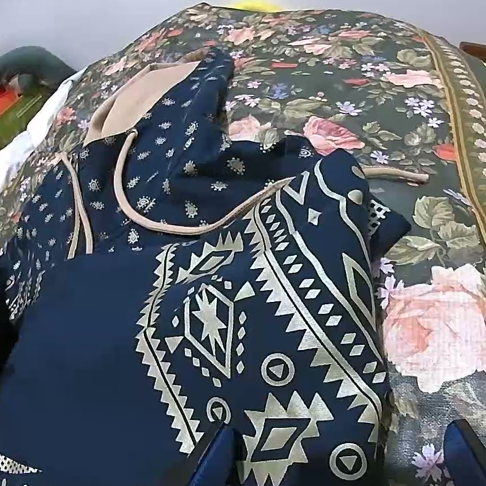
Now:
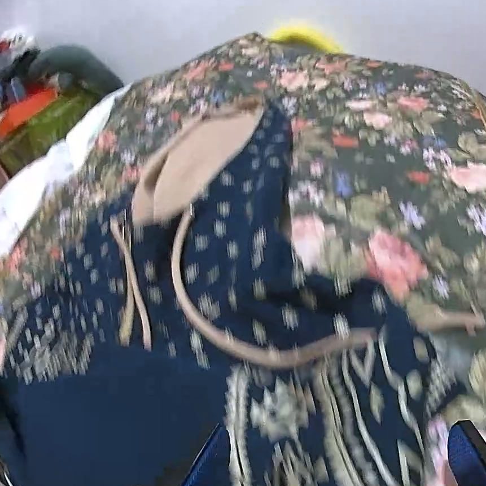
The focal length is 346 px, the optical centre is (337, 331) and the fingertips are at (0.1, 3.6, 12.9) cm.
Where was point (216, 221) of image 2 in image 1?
[157, 137]
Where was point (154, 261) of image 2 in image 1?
[98, 177]
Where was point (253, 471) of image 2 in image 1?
[161, 317]
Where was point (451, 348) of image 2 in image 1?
[390, 192]
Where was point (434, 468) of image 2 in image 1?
[385, 305]
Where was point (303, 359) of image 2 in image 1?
[233, 214]
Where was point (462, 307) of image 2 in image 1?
[402, 168]
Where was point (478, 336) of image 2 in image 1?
[422, 187]
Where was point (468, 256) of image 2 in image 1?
[409, 136]
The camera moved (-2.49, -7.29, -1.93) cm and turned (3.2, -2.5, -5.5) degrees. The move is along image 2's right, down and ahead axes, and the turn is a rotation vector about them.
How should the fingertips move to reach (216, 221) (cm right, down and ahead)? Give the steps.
In image 1: (157, 137)
Lens distortion: too large to triangulate
Depth ≈ 26.2 cm
Right of the camera ≈ -10.0 cm
Down from the camera ≈ -9.1 cm
Offset = (right, down, depth) − fingertips = (-10.0, -9.1, 26.2) − (0.1, 3.6, 12.9) = (-10.1, -12.7, 13.3) cm
Between the fingers? no
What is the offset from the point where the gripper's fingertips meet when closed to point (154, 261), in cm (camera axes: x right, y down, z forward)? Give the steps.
In image 1: (98, 177)
Lens distortion: too large to triangulate
Depth ≈ 24.0 cm
Right of the camera ≈ -14.3 cm
Down from the camera ≈ -5.5 cm
Offset = (right, down, depth) − fingertips = (-14.3, -5.5, 24.0) − (0.1, 3.6, 12.9) = (-14.4, -9.1, 11.1) cm
Between the fingers? no
